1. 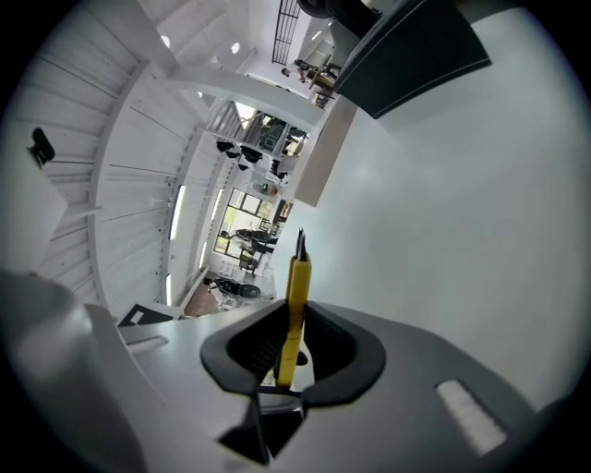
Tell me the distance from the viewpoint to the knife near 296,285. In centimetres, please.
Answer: 9.7
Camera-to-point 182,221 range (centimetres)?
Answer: 319.1
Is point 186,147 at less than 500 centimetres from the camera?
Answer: yes
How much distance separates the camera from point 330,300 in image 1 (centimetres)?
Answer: 16.7
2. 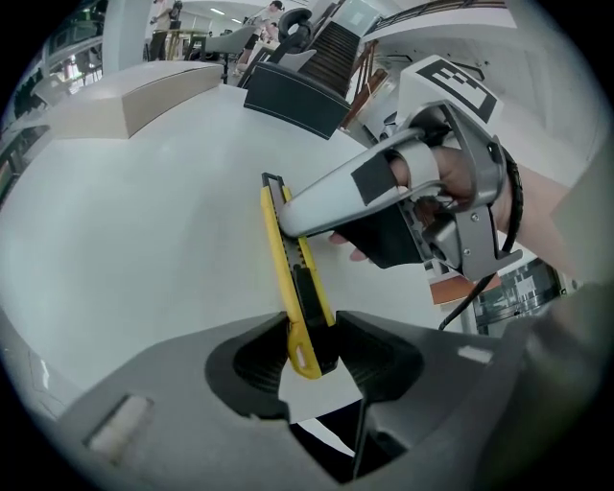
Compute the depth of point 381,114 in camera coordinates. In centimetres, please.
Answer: 290.8
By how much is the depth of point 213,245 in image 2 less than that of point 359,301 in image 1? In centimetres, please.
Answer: 2.0
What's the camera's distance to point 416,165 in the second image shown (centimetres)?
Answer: 6.2
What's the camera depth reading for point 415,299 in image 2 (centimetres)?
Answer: 22.3
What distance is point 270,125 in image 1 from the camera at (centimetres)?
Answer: 138.0
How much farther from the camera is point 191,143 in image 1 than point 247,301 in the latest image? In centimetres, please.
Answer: 206.4
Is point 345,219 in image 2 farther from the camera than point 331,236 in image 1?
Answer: no
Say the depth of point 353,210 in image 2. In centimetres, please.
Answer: 7.6
